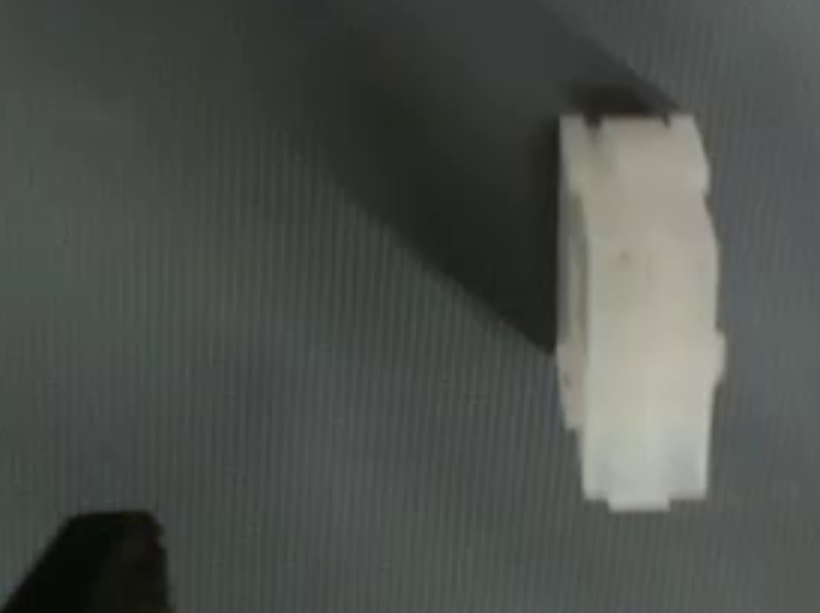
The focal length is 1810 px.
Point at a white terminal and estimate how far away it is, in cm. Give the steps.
Location: (635, 303)
Opposite edges: (640, 106), (640, 509)
Size in the image = 509 - 106 = 403 px
Actual size ~ 3.3 cm
Distance from the camera = focal length * actual size / size in the image = 1810 * 3.3 / 403 = 14.8 cm
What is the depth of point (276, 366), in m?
0.160
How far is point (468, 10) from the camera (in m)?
0.148
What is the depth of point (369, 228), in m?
0.155
